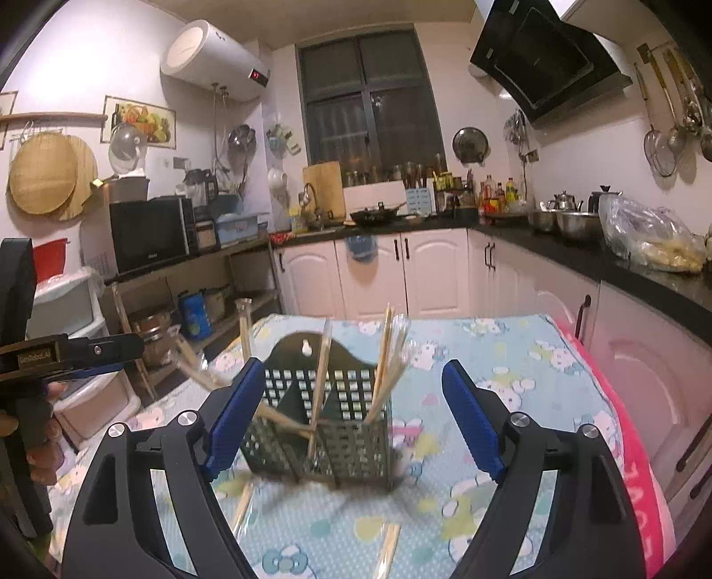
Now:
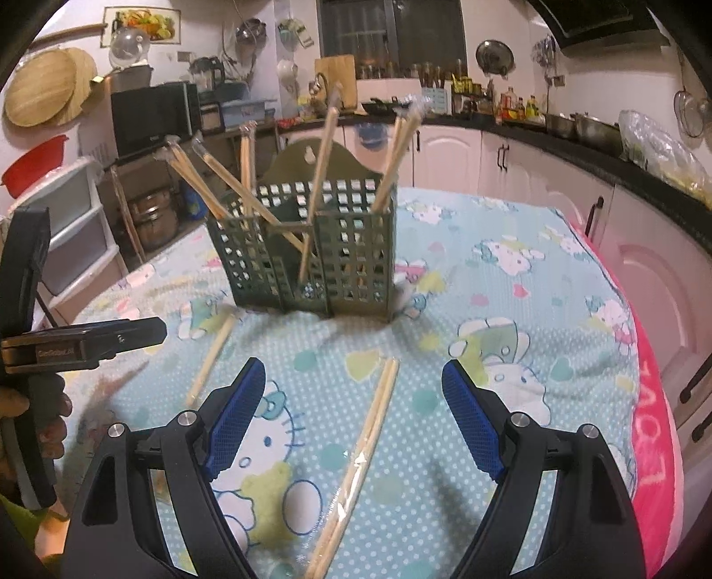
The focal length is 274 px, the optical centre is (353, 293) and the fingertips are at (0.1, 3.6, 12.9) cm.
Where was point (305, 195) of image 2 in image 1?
[306, 383]
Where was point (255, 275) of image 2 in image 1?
[268, 455]
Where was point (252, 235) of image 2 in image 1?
[263, 428]
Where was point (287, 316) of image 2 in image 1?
[300, 487]
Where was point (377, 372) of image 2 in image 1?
[382, 534]
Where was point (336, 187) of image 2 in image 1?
[334, 377]
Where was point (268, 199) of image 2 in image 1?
[271, 382]
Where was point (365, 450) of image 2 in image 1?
out of view
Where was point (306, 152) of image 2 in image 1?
[304, 345]
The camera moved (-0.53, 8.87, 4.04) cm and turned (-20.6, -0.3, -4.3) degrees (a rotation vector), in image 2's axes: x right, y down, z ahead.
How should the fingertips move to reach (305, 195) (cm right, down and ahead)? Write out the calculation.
Match in image 1: (306, 383)
Lens distortion: too large to triangulate
Depth by eye ≈ 27.3 cm
Right of the camera ≈ -5.1 cm
Down from the camera ≈ -10.3 cm
From the fingertips = (right, down, depth) − fingertips = (-5.1, -10.3, 27.3) − (0.1, 3.6, 12.9) = (-5.2, -13.9, 14.4) cm
Would the fingertips close on that exact spot? no
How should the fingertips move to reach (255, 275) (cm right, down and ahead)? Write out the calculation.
Match in image 1: (268, 455)
Lens distortion: too large to triangulate
Depth by eye ≈ 26.3 cm
Right of the camera ≈ -9.9 cm
Down from the camera ≈ -1.8 cm
From the fingertips = (right, down, depth) − fingertips = (-9.9, -1.8, 26.3) − (0.1, 3.6, 12.9) = (-10.0, -5.4, 13.4) cm
Would the fingertips close on that exact spot? no
